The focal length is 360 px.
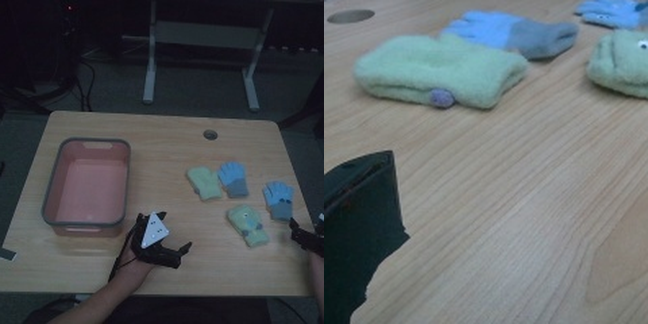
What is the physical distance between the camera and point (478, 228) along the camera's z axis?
0.165 m

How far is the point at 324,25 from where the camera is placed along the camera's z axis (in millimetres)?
403

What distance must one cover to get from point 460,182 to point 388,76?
4.16 inches

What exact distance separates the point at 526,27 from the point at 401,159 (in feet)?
0.599

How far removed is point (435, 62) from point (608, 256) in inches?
7.25

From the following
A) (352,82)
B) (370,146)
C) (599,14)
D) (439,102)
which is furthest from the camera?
(599,14)

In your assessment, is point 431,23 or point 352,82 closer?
point 352,82

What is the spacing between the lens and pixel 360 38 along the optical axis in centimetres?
36.4

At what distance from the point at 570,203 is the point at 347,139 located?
14.1 cm

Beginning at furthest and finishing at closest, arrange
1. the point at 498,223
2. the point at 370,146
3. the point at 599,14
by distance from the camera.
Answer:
the point at 599,14 > the point at 370,146 > the point at 498,223

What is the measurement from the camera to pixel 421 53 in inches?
10.63

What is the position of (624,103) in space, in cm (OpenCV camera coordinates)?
(9.5, -4.0, 23.3)

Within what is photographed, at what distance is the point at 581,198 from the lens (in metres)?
0.172

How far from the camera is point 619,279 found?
0.136 metres

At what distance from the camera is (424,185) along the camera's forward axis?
7.50 inches

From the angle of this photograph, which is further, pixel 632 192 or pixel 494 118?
pixel 494 118

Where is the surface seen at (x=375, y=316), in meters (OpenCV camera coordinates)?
(-0.040, 0.057, 0.139)

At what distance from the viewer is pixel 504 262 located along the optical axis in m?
0.149

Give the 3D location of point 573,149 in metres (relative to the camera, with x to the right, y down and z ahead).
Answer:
(0.051, -0.007, 0.201)

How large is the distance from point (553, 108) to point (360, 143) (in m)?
0.123

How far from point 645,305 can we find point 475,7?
38.1 cm

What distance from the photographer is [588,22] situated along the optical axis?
1.169 ft

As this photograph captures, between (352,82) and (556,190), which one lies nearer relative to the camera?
(556,190)
